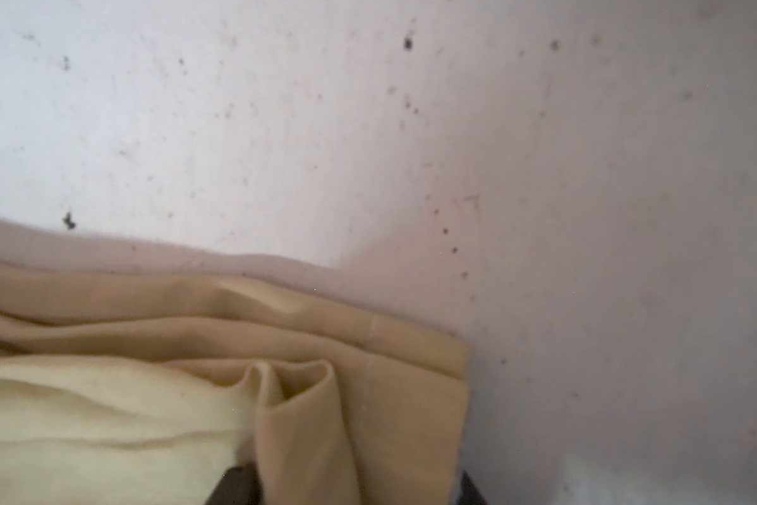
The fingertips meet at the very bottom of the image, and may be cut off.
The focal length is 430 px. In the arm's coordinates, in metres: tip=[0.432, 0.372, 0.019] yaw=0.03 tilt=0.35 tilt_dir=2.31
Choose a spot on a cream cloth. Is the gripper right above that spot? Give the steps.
Cream cloth: at (30, 413)
Where the gripper would land: (360, 493)
Error right in the picture ≈ -0.074 m
Error up in the picture ≈ 0.015 m
Picture right, in the arm's axes = (cos(yaw), sin(yaw)) = (cos(0.03), sin(0.03)) = (1.000, 0.030)
Picture up, in the arm's axes = (-sin(yaw), cos(yaw)) = (-0.030, 1.000)
Move = error right × picture right + error up × picture up = -0.074 × (1.000, 0.030) + 0.015 × (-0.030, 1.000) = (-0.074, 0.013) m
Target = tip + move = (0.432, 0.372) + (-0.074, 0.013) = (0.358, 0.385) m
Length of the move = √((-0.074)² + 0.013²) = 0.075 m
Lined up (within 0.02 m)? 0.075 ≥ 0.02, so no
